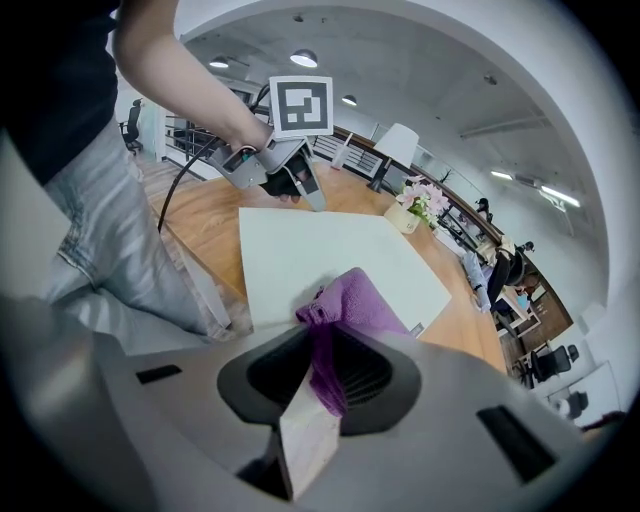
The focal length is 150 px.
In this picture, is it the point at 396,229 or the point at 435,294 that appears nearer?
the point at 435,294

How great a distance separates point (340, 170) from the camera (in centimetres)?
84.9

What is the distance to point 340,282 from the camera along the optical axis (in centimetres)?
13.2

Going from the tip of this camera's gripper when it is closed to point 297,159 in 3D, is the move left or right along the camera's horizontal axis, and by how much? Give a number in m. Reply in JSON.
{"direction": "left", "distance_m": 0.028}

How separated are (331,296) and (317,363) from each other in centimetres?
5.5

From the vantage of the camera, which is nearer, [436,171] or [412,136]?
[412,136]

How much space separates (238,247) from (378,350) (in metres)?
0.23

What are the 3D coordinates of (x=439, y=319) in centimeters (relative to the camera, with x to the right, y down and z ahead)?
(25.5, 14.8, 26.4)

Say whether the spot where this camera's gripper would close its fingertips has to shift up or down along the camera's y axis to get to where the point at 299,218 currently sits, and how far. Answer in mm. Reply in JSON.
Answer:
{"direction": "up", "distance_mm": 104}

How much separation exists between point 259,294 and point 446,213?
3.12m

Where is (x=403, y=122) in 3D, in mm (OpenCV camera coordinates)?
(2603, -4156, 3619)

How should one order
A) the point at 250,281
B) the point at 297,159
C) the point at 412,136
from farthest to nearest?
the point at 412,136 > the point at 297,159 > the point at 250,281

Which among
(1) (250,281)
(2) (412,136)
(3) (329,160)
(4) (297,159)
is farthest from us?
(3) (329,160)

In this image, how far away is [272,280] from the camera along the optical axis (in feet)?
0.46

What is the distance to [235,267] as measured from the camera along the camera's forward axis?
0.20 metres

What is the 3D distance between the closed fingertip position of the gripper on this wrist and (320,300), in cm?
1.8

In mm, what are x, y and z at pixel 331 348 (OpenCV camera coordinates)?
(7, 73, 102)

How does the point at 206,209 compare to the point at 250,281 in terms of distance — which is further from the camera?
the point at 206,209

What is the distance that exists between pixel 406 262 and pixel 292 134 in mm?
264

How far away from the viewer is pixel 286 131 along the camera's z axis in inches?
5.43

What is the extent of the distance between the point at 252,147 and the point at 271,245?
0.14 m

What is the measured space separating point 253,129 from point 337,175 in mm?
633

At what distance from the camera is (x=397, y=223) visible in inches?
18.87

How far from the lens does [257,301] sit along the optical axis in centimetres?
12.0

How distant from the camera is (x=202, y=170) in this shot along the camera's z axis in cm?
156.7

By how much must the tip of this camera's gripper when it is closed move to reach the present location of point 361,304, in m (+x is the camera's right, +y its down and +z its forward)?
(0.040, -0.008, 0.016)

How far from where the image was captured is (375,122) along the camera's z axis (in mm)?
3953
